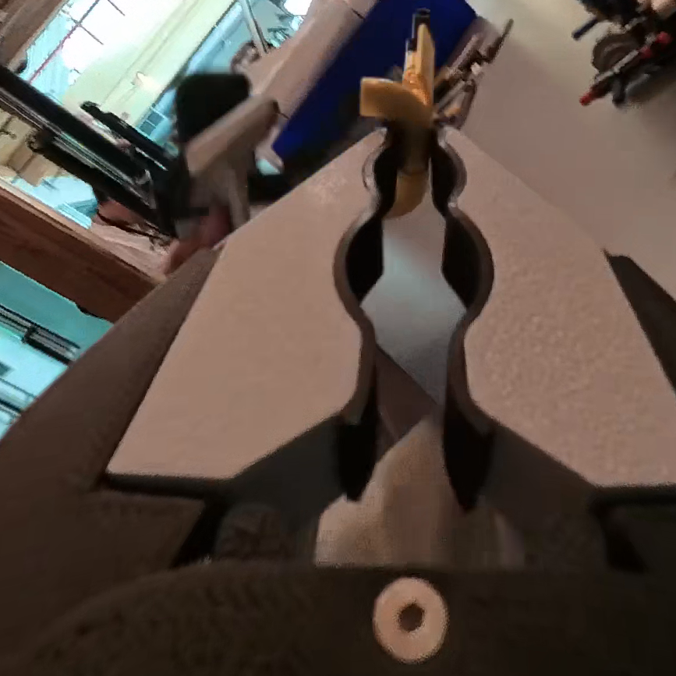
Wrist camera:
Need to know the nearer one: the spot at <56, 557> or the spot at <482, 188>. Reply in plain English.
Of the spot at <56, 557> and the spot at <482, 188>, the lower depth value goes to the spot at <56, 557>.
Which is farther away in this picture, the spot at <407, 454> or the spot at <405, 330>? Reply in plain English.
Ranking the spot at <407, 454> and the spot at <405, 330> by depth, the farther comes out as the spot at <405, 330>.
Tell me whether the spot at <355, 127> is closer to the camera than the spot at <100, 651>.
No.
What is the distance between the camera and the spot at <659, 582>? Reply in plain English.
The range from the camera to the spot at <659, 582> is 5.6 centimeters.
